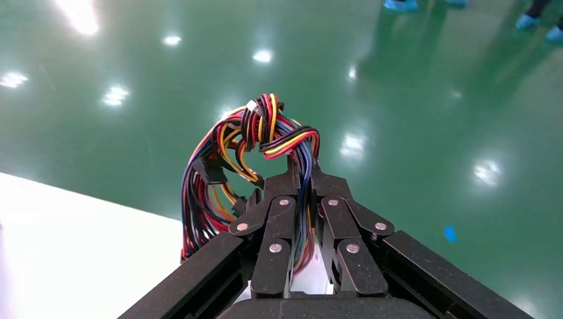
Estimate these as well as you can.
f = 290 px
Query: what is distance of the spot at pixel (103,216) to the camera
[millimetres] Digits only.
Result: 497
Query: what is distance of the spot at pixel (163,100) to the camera
[millimetres] Digits only.
Result: 1656
Query: Please report the distance between the lens and the spot at pixel (147,143). [millimetres] Digits only.
Result: 1461
